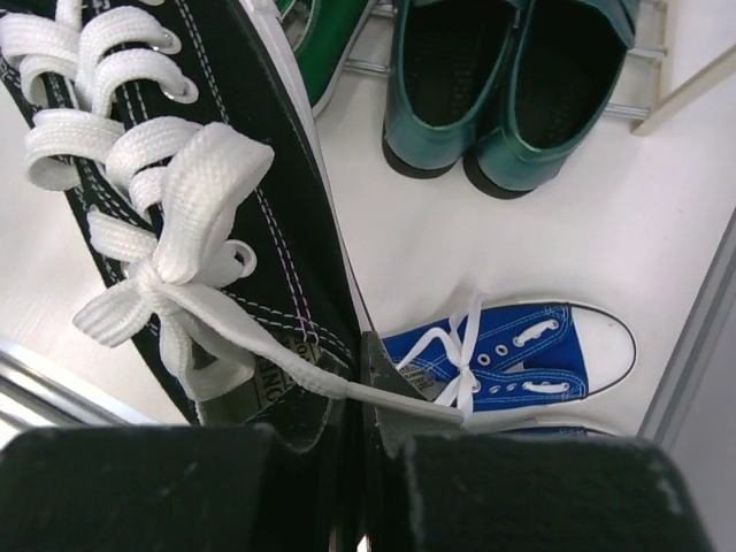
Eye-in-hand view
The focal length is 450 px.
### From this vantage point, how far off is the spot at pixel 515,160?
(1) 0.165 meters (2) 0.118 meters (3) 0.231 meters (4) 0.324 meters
4

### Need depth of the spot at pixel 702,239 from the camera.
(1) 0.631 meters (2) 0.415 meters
2

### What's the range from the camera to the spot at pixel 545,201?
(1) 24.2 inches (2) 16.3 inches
2

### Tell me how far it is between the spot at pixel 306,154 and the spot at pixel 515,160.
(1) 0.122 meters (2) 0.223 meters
2

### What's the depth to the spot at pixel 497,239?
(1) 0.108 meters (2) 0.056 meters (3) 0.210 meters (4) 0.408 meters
4

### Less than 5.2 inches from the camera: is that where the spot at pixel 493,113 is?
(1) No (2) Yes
1

